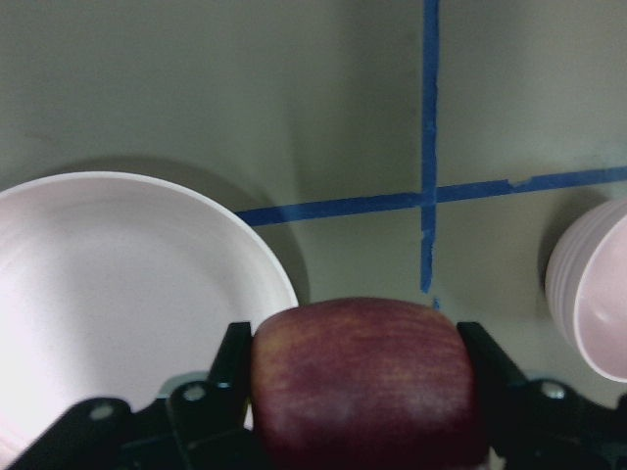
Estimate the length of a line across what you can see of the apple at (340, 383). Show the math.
True span ≈ 6.4 cm
Opposite edges: (251, 383), (473, 383)
Apparent span = 473 - 251 = 222 px
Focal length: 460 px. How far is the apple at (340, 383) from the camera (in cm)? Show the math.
Depth = focal length * true span / apparent span = 460 * 6.4 / 222 = 13.3 cm
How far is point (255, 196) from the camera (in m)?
0.26
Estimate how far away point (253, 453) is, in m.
0.08
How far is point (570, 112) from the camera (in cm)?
28.4
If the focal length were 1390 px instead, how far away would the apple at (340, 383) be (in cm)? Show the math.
Depth = focal length * true span / apparent span = 1390 * 6.4 / 222 = 40.1 cm
